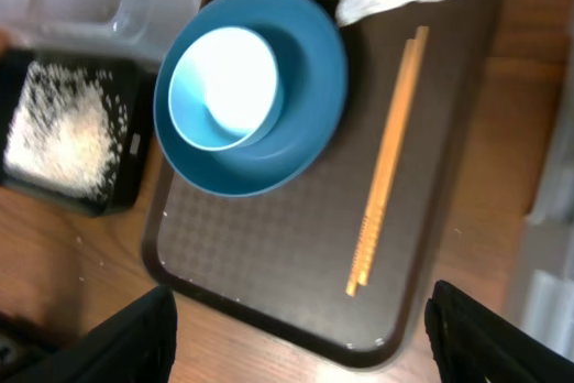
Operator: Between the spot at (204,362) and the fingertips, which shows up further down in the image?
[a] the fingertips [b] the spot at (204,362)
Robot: b
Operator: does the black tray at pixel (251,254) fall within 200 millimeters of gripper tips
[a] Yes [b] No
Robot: b
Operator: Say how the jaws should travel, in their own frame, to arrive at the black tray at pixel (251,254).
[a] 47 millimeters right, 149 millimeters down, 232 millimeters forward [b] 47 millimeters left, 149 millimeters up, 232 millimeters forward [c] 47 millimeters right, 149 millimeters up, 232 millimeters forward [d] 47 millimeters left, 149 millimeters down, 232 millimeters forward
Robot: d
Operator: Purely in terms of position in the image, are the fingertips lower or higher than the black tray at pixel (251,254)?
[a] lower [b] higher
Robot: a
